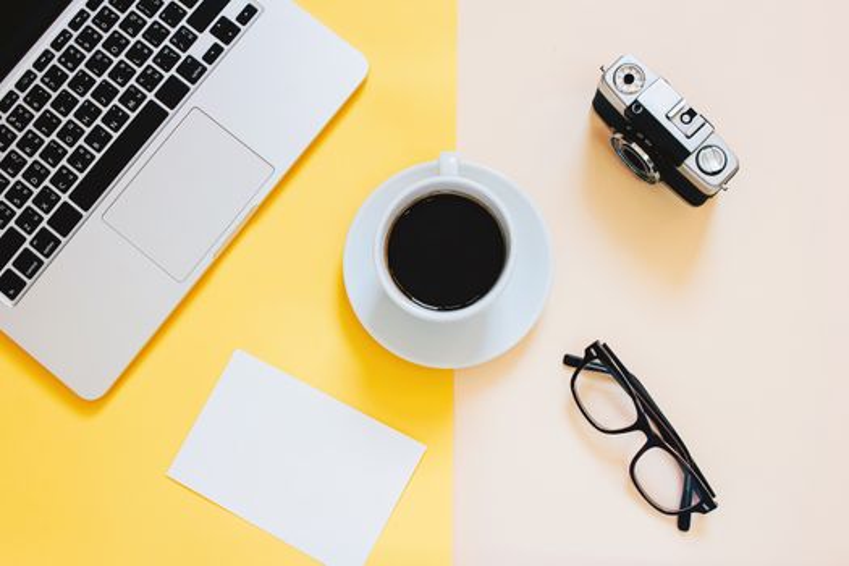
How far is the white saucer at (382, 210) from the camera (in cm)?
69.3
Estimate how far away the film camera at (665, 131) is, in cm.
65.0
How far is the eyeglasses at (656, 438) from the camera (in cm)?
71.3
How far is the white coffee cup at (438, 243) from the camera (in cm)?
63.5
